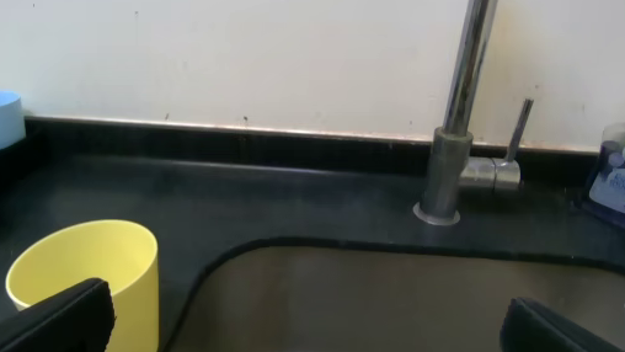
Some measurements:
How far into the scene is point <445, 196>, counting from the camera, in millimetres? 409 mm
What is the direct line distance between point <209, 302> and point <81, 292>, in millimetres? 275 mm
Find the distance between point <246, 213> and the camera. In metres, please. 0.418 m
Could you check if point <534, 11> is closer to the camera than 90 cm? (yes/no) yes
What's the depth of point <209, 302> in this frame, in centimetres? 34.6 cm
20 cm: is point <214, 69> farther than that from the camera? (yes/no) yes
